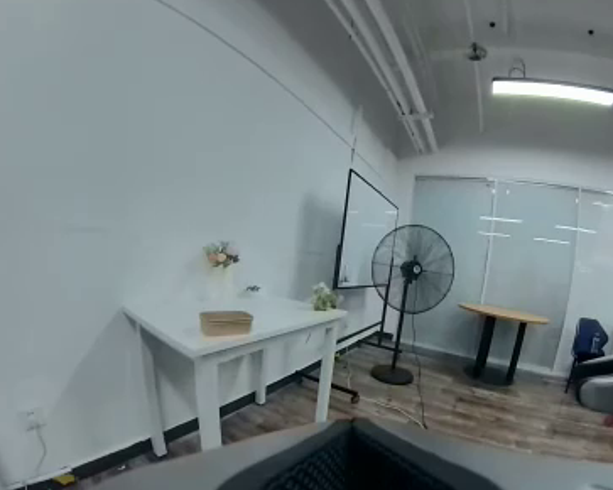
Operator: Straight-line distance, the spot at pixel [433, 421] to the spot at pixel [291, 394]? Answer in m.
Robot: 1.06 m.
Operator: Straight-line distance, the spot at pixel [399, 130] to the spot at pixel [235, 284]? Answer in m.
Robot: 3.53 m.
Operator: Straight-line distance, the spot at pixel [179, 125] to the spot at pixel [526, 115]? Answer in m.
Robot: 4.13 m.
Operator: Camera distance of the spot at pixel [249, 261]? Answer in m.
Robot: 1.55 m.
Operator: Camera distance of the spot at pixel [399, 130]? Answer in m.
Robot: 3.73 m.
